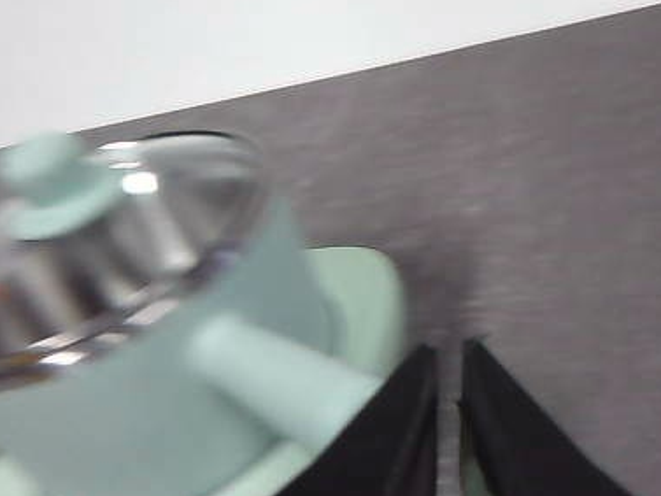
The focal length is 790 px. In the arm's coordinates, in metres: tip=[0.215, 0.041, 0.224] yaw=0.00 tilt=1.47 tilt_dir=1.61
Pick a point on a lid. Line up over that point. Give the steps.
Lid: pixel (109, 233)
Going straight down, the gripper lands: below the picture
Gap right in the picture ≈ -0.152 m
Gap up in the picture ≈ 0.171 m
Picture right, in the arm's axes = (cos(yaw), sin(yaw)) = (cos(0.00), sin(0.00)) = (1.000, 0.000)
Picture up, in the arm's axes = (-sin(yaw), cos(yaw)) = (0.000, 1.000)
Move = gap right × picture right + gap up × picture up = -0.152 × (1.000, 0.000) + 0.171 × (0.000, 1.000) = (-0.152, 0.171) m
Goal = tip + move = (0.215, 0.041) + (-0.152, 0.171) = (0.063, 0.212) m
Length of the move = √((-0.152)² + 0.171²) = 0.229 m
Already lined up (within 0.02 m)? 0.229 ≥ 0.02, so no
